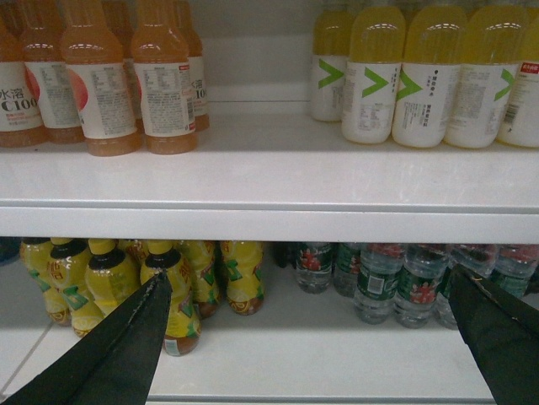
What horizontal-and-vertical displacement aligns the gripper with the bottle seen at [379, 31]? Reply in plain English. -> Just 0.111 metres to the right and 0.050 metres up.
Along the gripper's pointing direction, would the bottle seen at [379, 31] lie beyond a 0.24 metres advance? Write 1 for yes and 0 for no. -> 1
